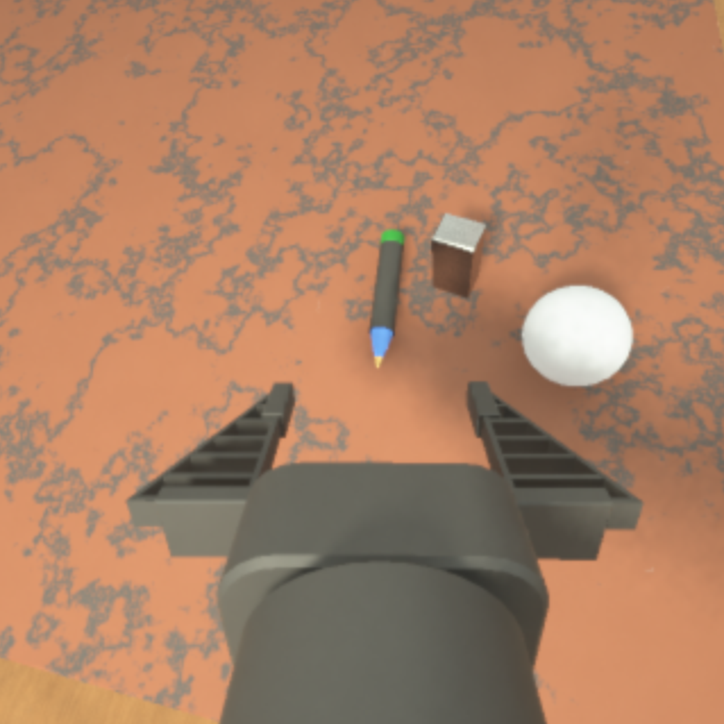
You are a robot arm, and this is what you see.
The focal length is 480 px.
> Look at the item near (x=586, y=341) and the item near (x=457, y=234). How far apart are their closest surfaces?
~4 centimeters
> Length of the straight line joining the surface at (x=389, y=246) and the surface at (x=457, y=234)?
~6 centimeters
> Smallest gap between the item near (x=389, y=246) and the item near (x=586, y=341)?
~8 centimeters
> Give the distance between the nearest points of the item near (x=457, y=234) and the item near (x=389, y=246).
~2 centimeters
